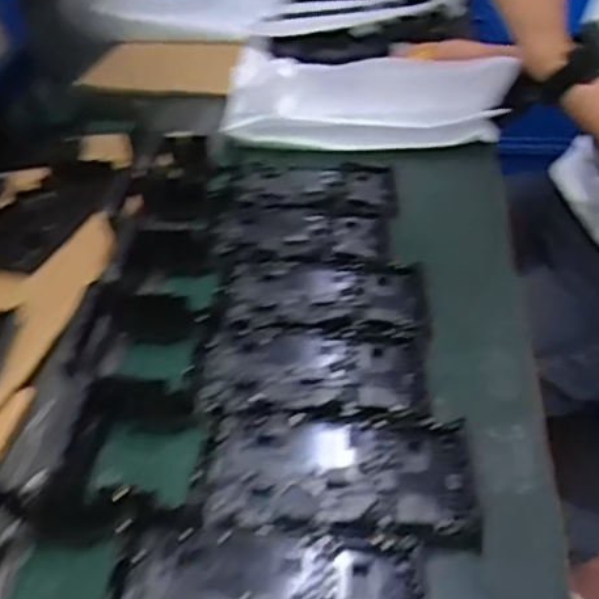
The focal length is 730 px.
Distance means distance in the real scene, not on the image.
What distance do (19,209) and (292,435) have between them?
35.1cm

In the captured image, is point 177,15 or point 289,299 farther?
point 177,15

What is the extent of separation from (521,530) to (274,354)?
0.18 metres

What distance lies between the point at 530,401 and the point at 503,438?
1.30 inches

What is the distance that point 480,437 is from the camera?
41.6 centimetres

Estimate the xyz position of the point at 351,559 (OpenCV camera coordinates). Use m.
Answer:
(0.025, 0.124, 0.350)

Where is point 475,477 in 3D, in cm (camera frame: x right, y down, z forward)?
(9.3, 9.5, 39.3)

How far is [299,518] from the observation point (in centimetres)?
36.8

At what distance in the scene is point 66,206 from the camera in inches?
24.25

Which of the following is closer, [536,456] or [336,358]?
[536,456]

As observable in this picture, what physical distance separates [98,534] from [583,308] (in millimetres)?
621

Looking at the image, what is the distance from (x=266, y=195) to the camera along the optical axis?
63.6 cm

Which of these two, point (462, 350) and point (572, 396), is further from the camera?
point (572, 396)

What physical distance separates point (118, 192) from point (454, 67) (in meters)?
0.33

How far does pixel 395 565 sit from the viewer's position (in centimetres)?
34.9

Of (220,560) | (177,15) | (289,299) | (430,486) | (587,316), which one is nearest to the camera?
(220,560)

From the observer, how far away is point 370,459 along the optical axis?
0.40 m

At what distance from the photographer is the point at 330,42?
3.008 ft

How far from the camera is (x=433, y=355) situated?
0.47 m

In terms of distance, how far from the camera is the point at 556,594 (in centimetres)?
35.5

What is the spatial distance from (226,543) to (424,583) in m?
0.10

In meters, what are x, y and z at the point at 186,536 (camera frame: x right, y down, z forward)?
(-0.056, 0.117, 0.360)

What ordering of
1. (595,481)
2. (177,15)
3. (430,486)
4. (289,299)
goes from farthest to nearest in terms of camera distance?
(595,481) > (177,15) > (289,299) > (430,486)
